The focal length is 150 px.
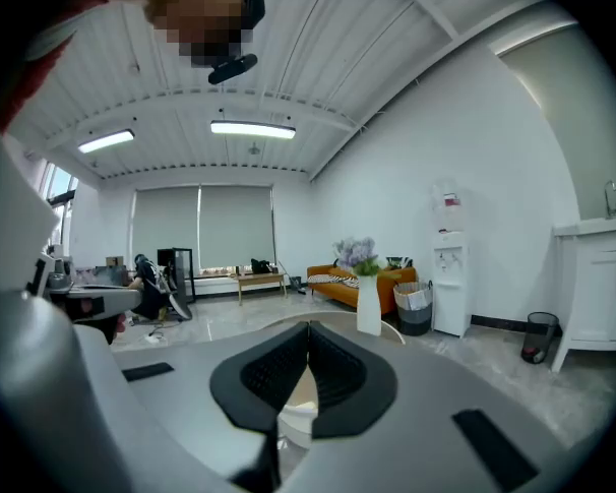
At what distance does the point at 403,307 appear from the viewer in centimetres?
110.7

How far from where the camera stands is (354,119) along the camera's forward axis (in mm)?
1952

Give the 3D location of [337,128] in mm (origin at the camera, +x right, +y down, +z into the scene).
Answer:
(506, -2036, 2248)

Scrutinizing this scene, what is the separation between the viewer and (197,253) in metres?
3.020

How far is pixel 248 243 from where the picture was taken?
3.419 metres

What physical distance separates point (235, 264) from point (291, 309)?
1854 mm

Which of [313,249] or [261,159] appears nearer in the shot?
[261,159]

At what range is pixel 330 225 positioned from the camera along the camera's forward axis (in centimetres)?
321.4

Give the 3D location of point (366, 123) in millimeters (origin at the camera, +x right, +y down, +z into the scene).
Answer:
(922, -1970, 1981)

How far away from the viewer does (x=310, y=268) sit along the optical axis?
280.1 centimetres

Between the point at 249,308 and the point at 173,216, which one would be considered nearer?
the point at 249,308

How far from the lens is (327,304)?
2274 millimetres

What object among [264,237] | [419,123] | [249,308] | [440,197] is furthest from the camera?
[264,237]

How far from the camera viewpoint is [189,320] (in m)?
1.702

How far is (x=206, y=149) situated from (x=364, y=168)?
2894 mm

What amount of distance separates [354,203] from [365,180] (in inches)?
17.14

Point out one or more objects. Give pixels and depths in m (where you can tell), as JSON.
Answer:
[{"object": "water dispenser", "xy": [449, 265]}, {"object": "vase", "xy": [368, 300], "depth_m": 0.512}, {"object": "white cabinet", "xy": [597, 285]}]

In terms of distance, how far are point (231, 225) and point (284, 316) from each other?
8.001ft
